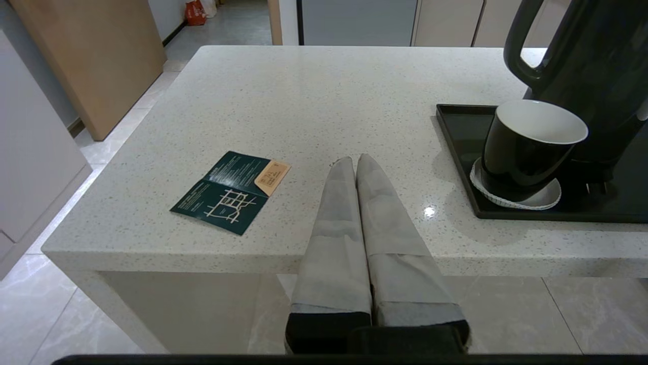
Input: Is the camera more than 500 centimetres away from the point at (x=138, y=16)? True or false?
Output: false
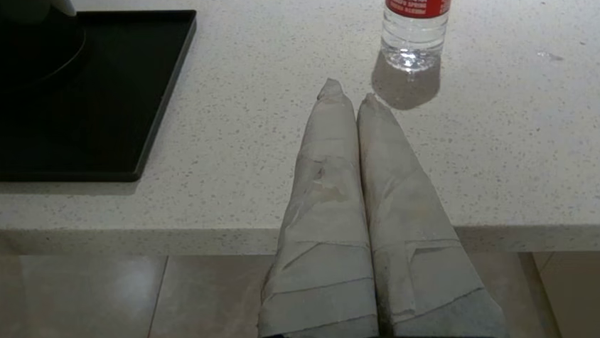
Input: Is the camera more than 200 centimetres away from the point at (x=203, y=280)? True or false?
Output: false
